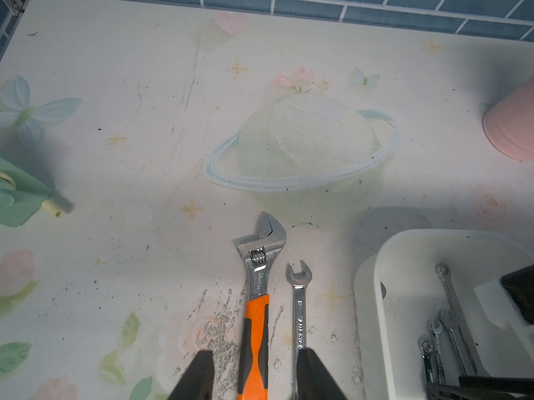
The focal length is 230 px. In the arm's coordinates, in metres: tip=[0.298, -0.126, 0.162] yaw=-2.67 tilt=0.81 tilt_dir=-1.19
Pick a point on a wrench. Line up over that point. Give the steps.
Wrench: pixel (300, 280)
Going straight down, the gripper lands at: (241, 325)
Gap right in the image ≈ 0.064 m
Gap up in the image ≈ 0.042 m
Image right, in the arm's axes = (cos(yaw), sin(yaw)) = (cos(-2.67), sin(-2.67)) = (-0.891, -0.454)
Image up, in the arm's axes = (-sin(yaw), cos(yaw)) = (0.454, -0.891)
Move = gap right · image right + gap up · image up = 0.064 · (-0.891, -0.454) + 0.042 · (0.454, -0.891) = (-0.038, -0.066) m
New position = tip + move = (0.298, -0.126) + (-0.038, -0.066) = (0.260, -0.192) m
Length of the move = √((-0.038)² + (-0.066)²) = 0.076 m
Lined up to begin with (within 0.02 m)? 0.076 ≥ 0.02, so no
